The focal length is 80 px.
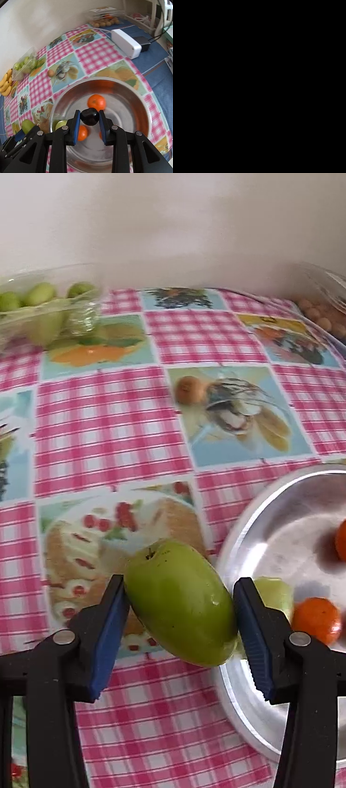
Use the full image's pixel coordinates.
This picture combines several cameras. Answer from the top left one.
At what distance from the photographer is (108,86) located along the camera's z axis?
17.9 cm

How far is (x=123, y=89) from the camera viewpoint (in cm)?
16.1

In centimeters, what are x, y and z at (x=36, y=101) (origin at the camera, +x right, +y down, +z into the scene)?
(-18.6, 5.4, 25.5)

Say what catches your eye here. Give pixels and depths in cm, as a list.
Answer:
- small glossy dark plum-like fruit (89, 117): 10.4 cm

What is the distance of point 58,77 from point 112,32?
9.35 inches

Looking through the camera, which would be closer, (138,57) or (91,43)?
(138,57)

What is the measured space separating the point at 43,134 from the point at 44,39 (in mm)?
465

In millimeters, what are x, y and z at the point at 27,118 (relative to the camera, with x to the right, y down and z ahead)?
(-233, 123, 242)

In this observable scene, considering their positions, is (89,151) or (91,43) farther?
(91,43)

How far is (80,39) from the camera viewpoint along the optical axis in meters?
0.30

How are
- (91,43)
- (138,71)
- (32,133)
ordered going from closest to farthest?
(32,133) → (138,71) → (91,43)

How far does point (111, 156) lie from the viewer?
0.13m

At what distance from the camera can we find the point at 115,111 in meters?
0.17

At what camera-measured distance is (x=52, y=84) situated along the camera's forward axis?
25.6 centimetres

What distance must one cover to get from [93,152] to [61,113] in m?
0.13

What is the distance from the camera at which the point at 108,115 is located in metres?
0.17

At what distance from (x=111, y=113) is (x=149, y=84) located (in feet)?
0.41

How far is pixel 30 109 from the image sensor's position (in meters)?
0.25
